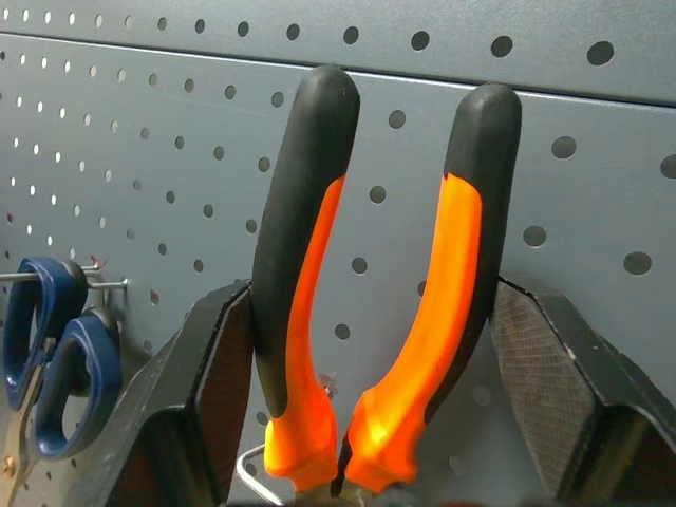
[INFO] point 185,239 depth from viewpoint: 0.17m
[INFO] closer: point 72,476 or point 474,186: point 474,186
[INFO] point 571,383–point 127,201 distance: 0.19m
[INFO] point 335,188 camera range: 0.08m
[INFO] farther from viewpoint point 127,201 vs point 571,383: point 127,201
